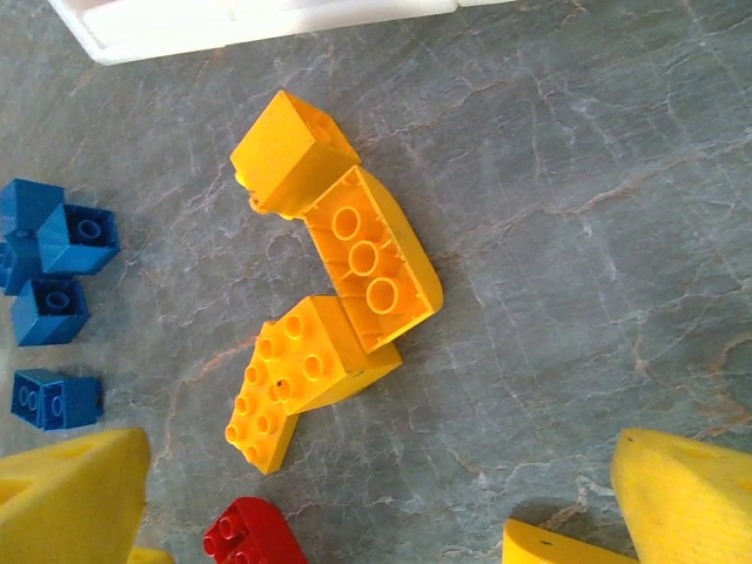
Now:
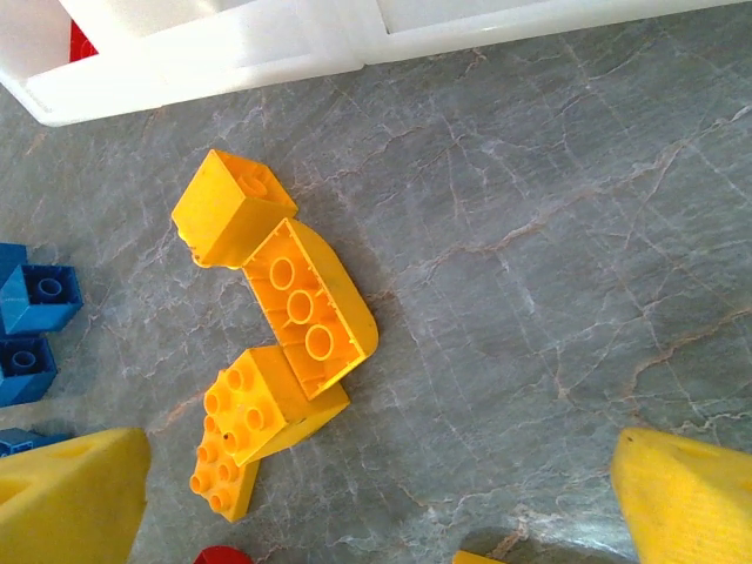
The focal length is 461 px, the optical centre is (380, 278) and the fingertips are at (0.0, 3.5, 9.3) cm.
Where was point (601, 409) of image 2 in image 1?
[682, 384]
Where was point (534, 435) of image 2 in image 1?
[603, 406]
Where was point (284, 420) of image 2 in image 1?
[344, 370]
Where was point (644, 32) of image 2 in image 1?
out of view
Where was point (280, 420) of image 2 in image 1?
[339, 369]
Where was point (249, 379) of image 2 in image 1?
[309, 325]
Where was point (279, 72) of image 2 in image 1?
[353, 13]
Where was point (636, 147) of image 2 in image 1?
[750, 110]
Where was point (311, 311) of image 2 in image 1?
[376, 264]
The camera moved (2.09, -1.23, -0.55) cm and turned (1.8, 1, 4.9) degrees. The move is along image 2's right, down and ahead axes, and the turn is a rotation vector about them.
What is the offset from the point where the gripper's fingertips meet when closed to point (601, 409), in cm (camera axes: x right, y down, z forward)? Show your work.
Same point in image 1: (682, 384)
Lens distortion: small
Corrected for the turn = (682, 384) rotated by (-1.8, -1, -4.9) degrees = (681, 372)
Shift in x = 681 − 601 = 80 px
Pixels from centre = 681 − 380 = 301 px
Depth = (focal length × move right − pixels from centre × move ahead) ÷ shift = (461 × 2.09 − 301 × (-0.55)) ÷ 80 = (963.49 − (-165.55)) ÷ 80 = 1129.04 ÷ 80 = 14.1 cm
Right of the camera = (x − centre x) × depth ÷ focal length = (601 − 380) × 14.1 ÷ 461 = 6.8 cm
Down from the camera = (y − centre y) × depth ÷ focal length = (409 − 278) × 14.1 ÷ 461 = 4.0 cm
From the fingertips = (right, down, depth) − fingertips = (6.8, 4.0, 14.1) − (0.0, 3.5, 9.3) = (6.8, 0.5, 4.8) cm
Between the fingers? no
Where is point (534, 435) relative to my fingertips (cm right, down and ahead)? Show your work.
Same point in image 1: (603, 406)
Lens distortion: small
Corrected for the turn = (603, 406) rotated by (-1.8, -1, -4.9) degrees = (606, 401)
Shift in x = 606 − 534 = 72 px
Pixels from centre = 606 − 380 = 226 px
Depth = (focal length × move right − pixels from centre × move ahead) ÷ shift = (461 × 2.09 − 226 × (-0.55)) ÷ 72 = (963.49 − (-124.3)) ÷ 72 = 1087.79 ÷ 72 = 15.1 cm
Right of the camera = (x − centre x) × depth ÷ focal length = (534 − 380) × 15.1 ÷ 461 = 5.0 cm
Down from the camera = (y − centre y) × depth ÷ focal length = (435 − 278) × 15.1 ÷ 461 = 5.1 cm
From the fingertips = (right, down, depth) − fingertips = (5.0, 5.1, 15.1) − (0.0, 3.5, 9.3) = (5.0, 1.6, 5.8) cm
Between the fingers? no
